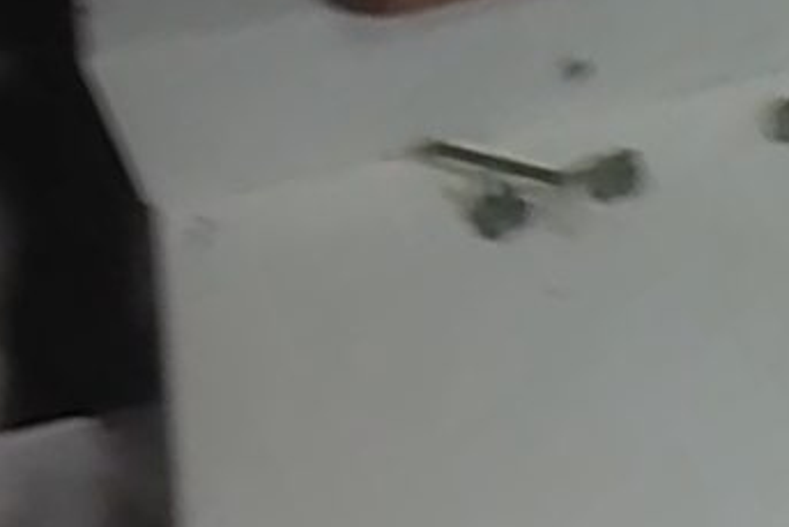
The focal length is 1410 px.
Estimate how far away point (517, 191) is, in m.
0.317
